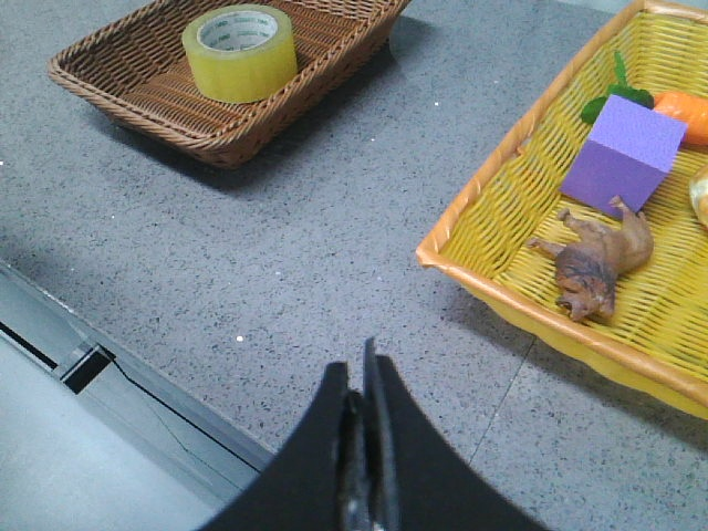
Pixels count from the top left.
Which is farther out, the spot at (107, 18) or the spot at (396, 461)?
=> the spot at (107, 18)
Camera-wise, the spot at (350, 446) or the spot at (95, 204), which is closer?
=> the spot at (350, 446)
Which of the spot at (292, 237) and the spot at (356, 101) is at the front, depth-wise?
=> the spot at (292, 237)
Need depth of the spot at (339, 71) from the camera. Measure in cm.
=> ~54.2 centimeters
How far do you reckon the spot at (95, 204) is from the spot at (107, 18)? Measure in cm.
=> ~36.4 centimeters
